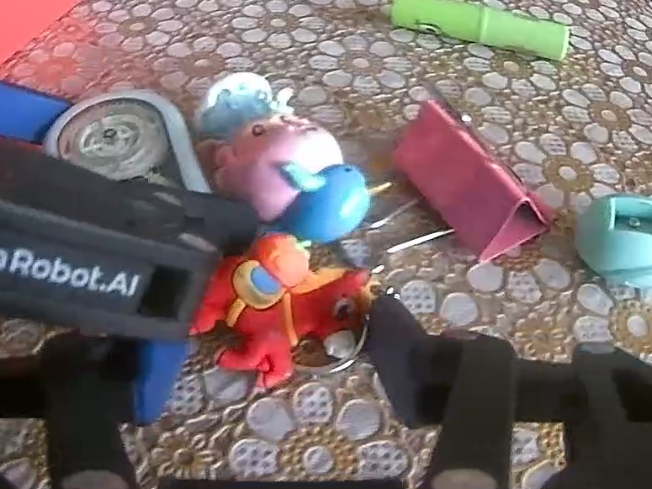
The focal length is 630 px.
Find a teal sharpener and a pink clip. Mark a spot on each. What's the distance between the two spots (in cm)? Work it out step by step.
Teal sharpener: at (633, 241), depth ≈ 16.3 cm
Pink clip: at (452, 168), depth ≈ 18.8 cm
Gap in the image plane ≈ 5.5 cm
Depth gap = 18.8 − 16.3 = 2.5 cm
Straight-line distance = √(gap in the image plane² + depth gap²) = √(5.5² + 2.5²) = 6.0 cm
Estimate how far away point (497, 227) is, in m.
0.17
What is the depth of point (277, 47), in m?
0.27
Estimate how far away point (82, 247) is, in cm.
9.3
